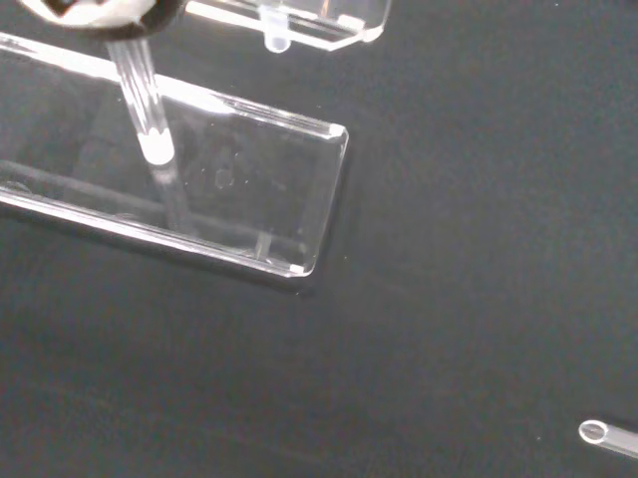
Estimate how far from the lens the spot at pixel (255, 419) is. 11.9 inches
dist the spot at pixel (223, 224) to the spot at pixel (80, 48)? 5.6 inches
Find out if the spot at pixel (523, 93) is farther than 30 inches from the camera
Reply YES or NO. NO
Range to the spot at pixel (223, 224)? 13.3 inches
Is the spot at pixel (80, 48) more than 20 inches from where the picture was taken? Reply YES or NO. NO
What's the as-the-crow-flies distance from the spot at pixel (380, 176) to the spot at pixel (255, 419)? 6.1 inches
